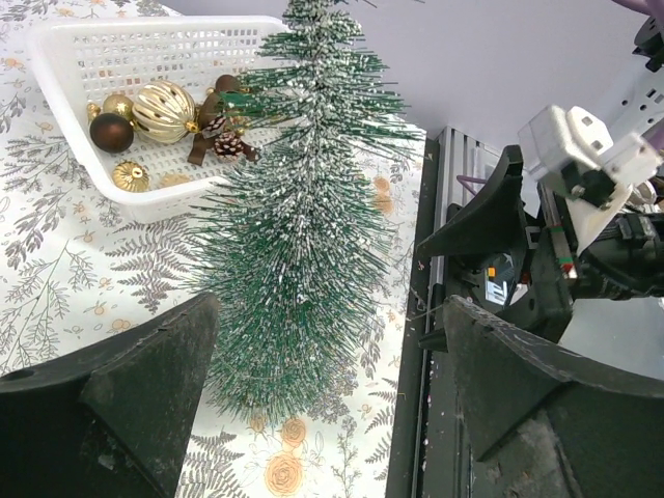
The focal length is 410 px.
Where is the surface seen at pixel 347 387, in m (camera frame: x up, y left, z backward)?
(-0.158, -0.016, -0.473)

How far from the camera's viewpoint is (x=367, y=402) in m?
0.47

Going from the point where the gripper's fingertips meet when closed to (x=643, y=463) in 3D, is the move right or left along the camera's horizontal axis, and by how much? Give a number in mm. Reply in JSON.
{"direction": "right", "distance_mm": 46}

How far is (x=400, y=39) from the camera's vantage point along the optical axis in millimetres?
703

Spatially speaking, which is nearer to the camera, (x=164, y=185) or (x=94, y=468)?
(x=94, y=468)

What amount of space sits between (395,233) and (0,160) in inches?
20.12

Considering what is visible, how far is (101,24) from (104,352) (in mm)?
533

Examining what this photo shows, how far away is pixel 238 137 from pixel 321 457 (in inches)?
16.47

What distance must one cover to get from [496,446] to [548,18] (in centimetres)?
74.1

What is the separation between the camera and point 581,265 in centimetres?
23.7

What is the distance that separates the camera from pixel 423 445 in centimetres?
47.3

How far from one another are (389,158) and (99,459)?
680mm

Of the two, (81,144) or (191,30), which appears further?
(191,30)

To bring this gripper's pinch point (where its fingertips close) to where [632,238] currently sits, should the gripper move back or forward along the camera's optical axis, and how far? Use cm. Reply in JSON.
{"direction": "forward", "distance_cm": 9.8}

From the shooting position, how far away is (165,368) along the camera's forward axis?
0.10m

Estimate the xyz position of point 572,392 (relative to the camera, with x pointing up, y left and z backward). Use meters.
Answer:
(-0.024, -0.042, -0.070)

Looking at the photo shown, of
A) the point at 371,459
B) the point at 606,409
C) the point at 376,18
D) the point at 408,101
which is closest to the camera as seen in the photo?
the point at 606,409

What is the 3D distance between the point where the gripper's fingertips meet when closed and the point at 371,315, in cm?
39.2

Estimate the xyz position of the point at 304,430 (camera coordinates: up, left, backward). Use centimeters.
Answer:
(-19.0, 3.1, -43.3)

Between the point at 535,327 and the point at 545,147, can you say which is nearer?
the point at 545,147

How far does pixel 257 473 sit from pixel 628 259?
14.40 inches

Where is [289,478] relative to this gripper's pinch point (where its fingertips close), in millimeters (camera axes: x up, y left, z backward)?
(-208, 42, -255)

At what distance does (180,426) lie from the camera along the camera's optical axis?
114mm

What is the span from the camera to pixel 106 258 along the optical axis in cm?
44.6

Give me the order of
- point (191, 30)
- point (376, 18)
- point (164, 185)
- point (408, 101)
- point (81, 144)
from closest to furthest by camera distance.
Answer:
point (81, 144), point (164, 185), point (191, 30), point (376, 18), point (408, 101)

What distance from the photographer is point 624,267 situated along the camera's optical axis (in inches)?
9.81

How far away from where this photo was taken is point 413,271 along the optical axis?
0.60m
